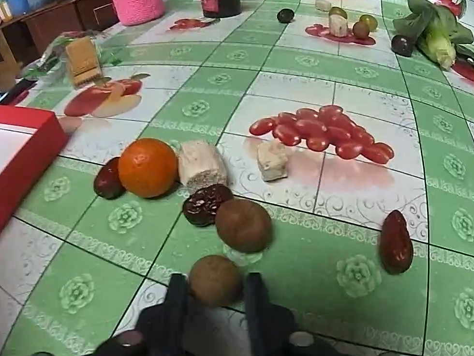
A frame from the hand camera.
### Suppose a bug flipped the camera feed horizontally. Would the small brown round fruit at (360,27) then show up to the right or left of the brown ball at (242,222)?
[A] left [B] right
[A] left

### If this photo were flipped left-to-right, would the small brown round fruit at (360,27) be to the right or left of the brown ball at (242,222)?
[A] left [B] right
[A] left

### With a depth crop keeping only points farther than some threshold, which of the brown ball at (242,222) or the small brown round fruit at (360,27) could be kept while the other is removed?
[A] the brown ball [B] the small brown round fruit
[B] the small brown round fruit

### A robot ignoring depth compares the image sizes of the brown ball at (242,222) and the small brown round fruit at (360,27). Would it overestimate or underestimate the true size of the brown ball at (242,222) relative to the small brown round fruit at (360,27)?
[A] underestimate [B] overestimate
[B] overestimate

